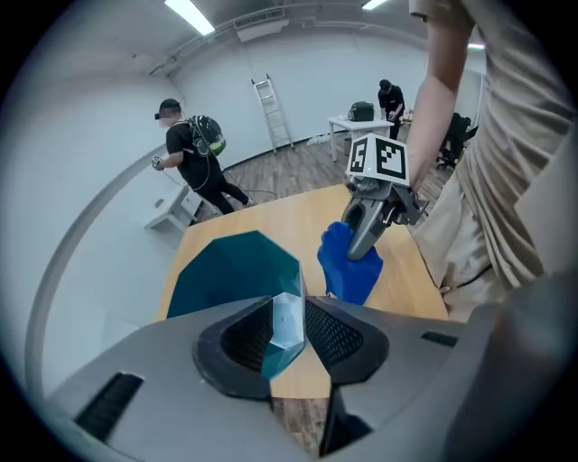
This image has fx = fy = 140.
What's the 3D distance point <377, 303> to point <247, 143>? About 4.133 m
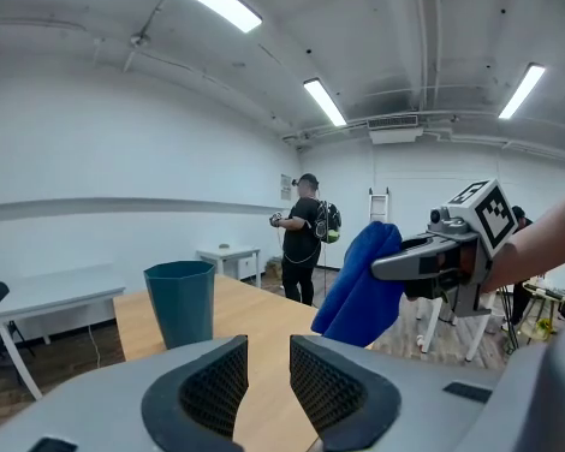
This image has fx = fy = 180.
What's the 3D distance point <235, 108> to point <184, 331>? About 3.542 m
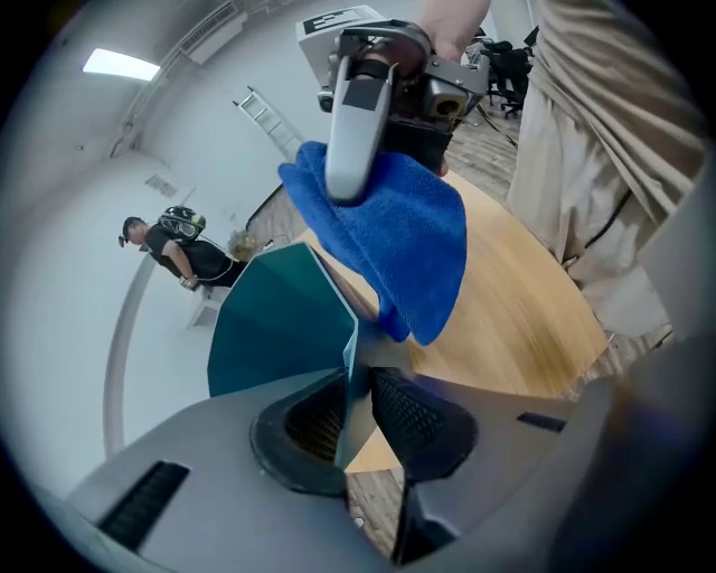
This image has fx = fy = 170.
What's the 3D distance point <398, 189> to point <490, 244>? About 0.382 m
